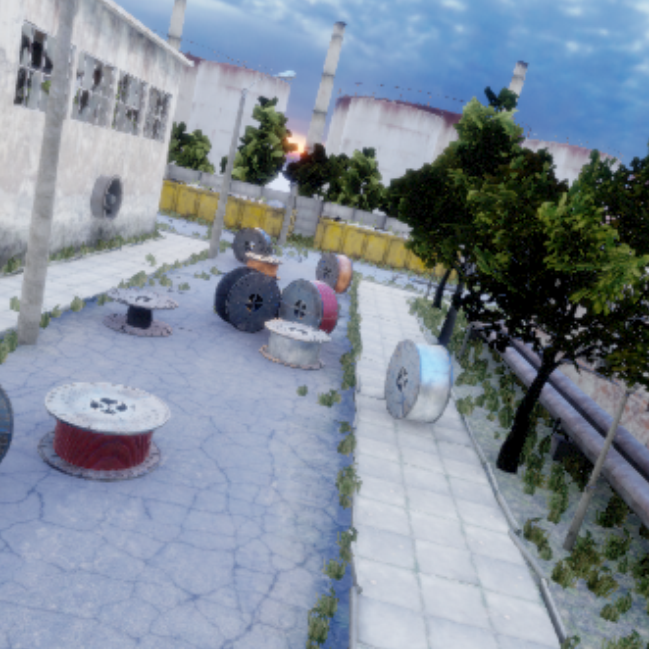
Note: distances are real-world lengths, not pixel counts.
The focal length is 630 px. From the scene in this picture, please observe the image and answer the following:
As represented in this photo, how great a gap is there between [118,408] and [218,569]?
3.84 metres

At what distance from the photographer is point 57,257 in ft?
80.6

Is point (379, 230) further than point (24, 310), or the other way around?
point (379, 230)

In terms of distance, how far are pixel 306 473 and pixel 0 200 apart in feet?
49.4

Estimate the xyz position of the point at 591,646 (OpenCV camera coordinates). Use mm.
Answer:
(3784, 4603, 8964)

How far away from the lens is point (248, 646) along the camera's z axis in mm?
7263

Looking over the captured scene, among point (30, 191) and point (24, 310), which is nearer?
point (24, 310)

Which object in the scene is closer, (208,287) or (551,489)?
(551,489)

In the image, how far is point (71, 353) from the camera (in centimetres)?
1514

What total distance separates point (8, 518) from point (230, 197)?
1745 inches

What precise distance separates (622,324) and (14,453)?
1192 centimetres

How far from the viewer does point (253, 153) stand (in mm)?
59449

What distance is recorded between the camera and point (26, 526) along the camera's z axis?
8348 mm

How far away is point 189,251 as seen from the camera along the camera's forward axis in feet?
115

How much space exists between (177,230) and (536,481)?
111 feet

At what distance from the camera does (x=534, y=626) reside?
9.08 m

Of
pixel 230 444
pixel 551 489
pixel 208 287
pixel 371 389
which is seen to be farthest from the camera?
pixel 208 287

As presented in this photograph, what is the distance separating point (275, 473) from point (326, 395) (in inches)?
171

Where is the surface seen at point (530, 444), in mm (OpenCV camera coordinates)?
(5297, 3130, 16401)

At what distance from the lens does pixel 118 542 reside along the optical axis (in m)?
8.53

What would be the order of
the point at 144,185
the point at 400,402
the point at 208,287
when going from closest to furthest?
the point at 400,402
the point at 208,287
the point at 144,185

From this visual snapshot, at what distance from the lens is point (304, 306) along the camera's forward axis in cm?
2227

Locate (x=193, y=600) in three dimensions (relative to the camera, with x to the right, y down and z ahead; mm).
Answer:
(-1678, 3511, 7766)
